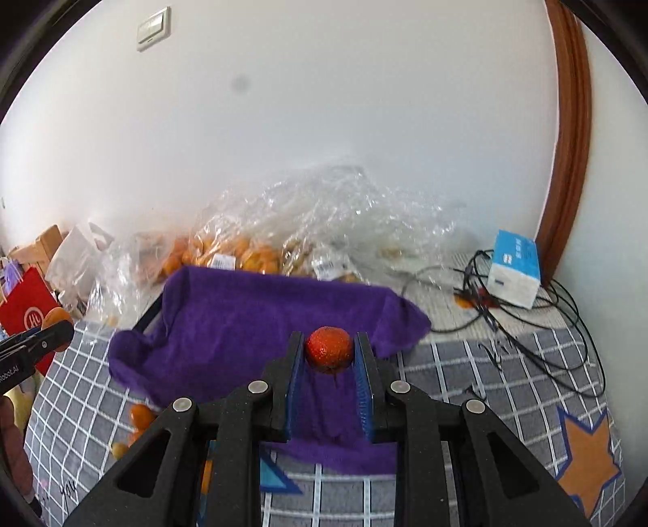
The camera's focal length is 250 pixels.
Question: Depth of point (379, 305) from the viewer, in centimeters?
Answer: ~30 cm.

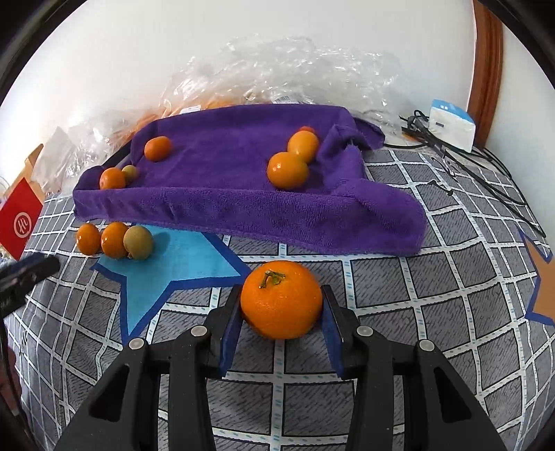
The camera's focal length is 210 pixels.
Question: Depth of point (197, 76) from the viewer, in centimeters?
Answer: ~30 cm.

